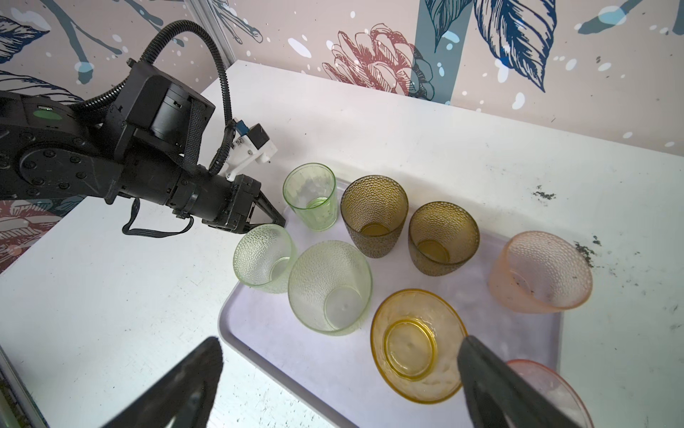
(1) What's the depth to the lilac tray near [296, 352]?
A: 8 centimeters
B: 16 centimeters
C: 30 centimeters
Solution: C
(2) At what distance from the camera does point [140, 128] appear?
A: 14 centimeters
B: 21 centimeters
Solution: B
(3) how far point [595, 230] from point [385, 142]
A: 64 centimeters
B: 32 centimeters
Solution: B
(4) What is the Euclidean distance between point [140, 128] and the lilac tray near [296, 352]?
A: 28 centimeters
B: 15 centimeters
Solution: A
(5) Tell me the distance between the camera and point [71, 295].
A: 39 centimeters
B: 18 centimeters
C: 83 centimeters
D: 9 centimeters
Solution: A
(6) distance from camera to point [385, 142]?
A: 134 centimeters
B: 65 centimeters
C: 45 centimeters
D: 93 centimeters
Solution: C
(7) How far does point [446, 102] lie from the point of view of this shot?
A: 92 centimeters
B: 49 centimeters
C: 173 centimeters
Solution: B
